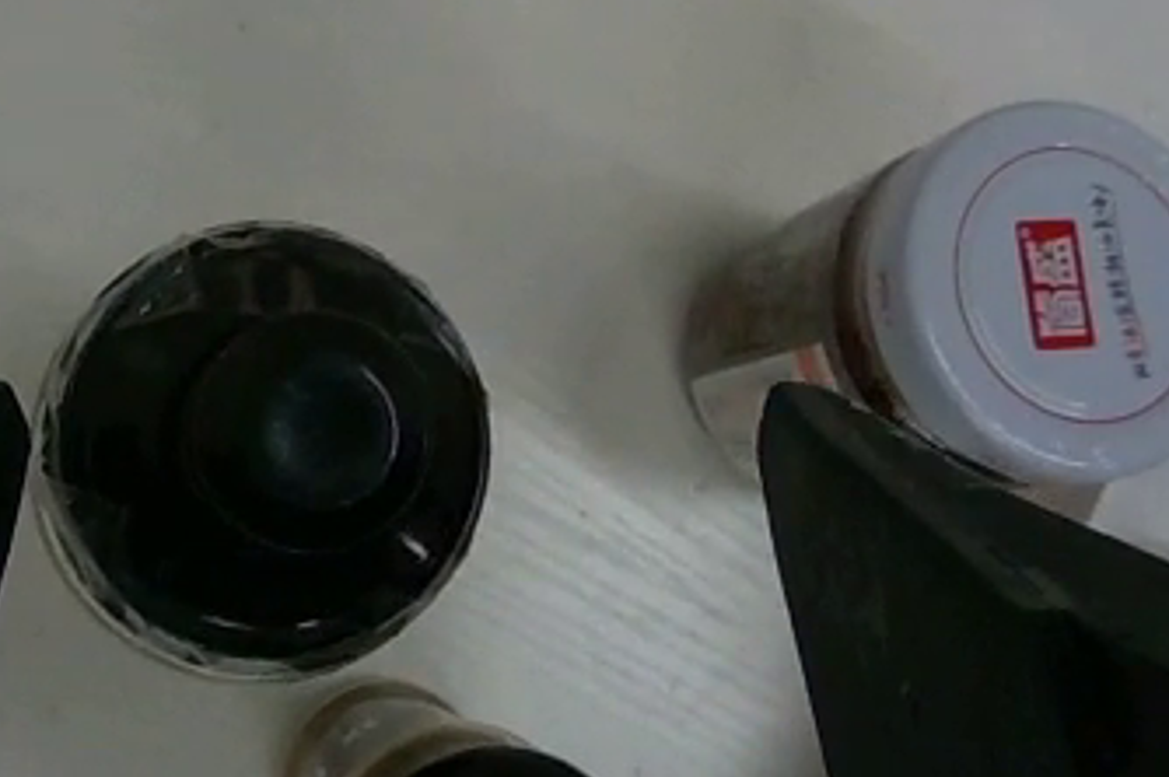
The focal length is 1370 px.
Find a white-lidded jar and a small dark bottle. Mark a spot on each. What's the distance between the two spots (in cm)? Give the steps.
White-lidded jar: at (1020, 288), depth ≈ 21.1 cm
Small dark bottle: at (264, 404), depth ≈ 15.2 cm
Offset across the image ≈ 11.1 cm
Depth offset = 21.1 - 15.2 = 5.9 cm
Total distance = √(offset across the image² + depth offset²) = √(11.1² + 5.9²) = 12.6 cm
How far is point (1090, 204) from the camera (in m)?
0.217
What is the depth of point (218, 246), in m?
0.177
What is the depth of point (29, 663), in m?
0.261
